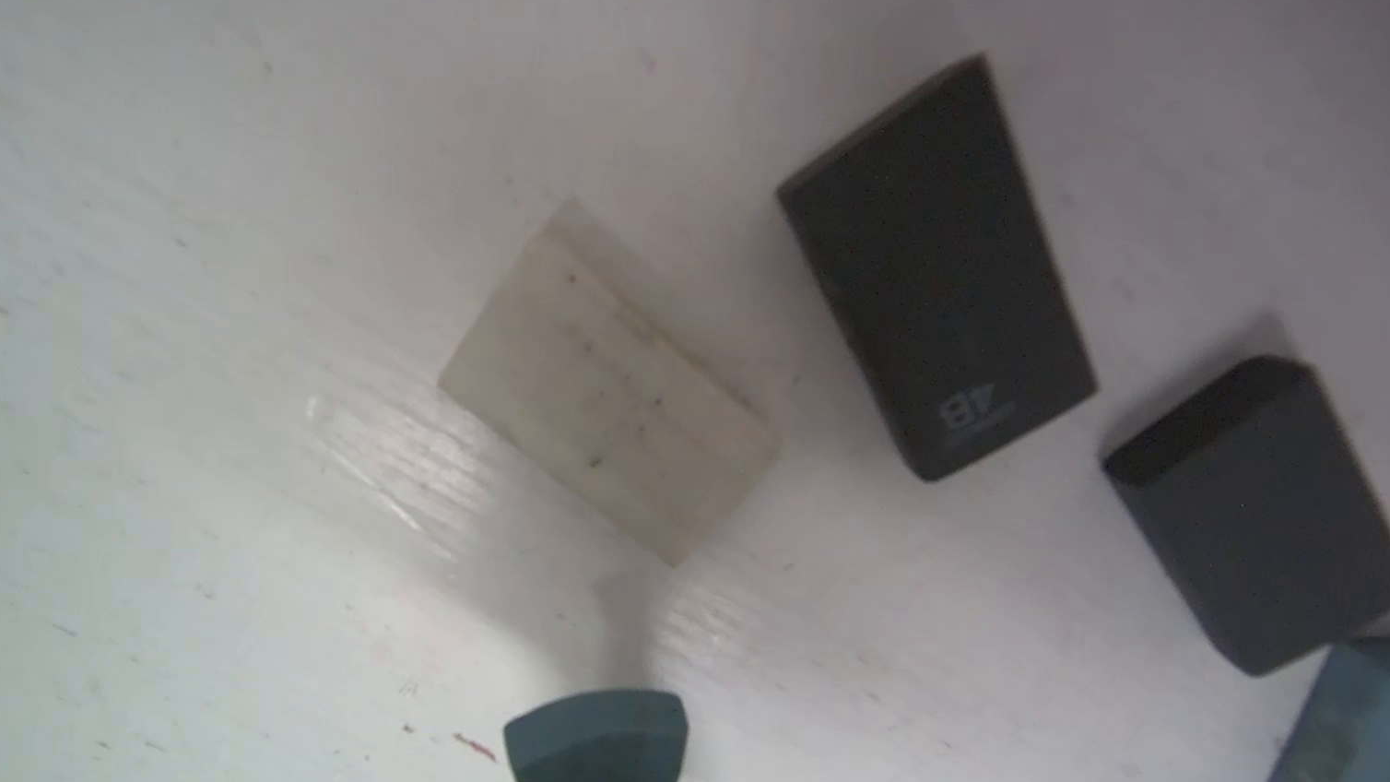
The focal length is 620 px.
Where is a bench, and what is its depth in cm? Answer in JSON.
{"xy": [111, 409], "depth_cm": 9.7}
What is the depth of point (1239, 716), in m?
0.115
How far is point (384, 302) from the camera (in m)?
0.090
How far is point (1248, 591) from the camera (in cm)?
9.5
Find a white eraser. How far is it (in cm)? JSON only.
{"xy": [605, 379], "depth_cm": 8.5}
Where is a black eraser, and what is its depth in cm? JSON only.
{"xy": [934, 273], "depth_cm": 7.9}
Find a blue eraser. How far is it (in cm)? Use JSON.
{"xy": [595, 752], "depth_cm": 8.6}
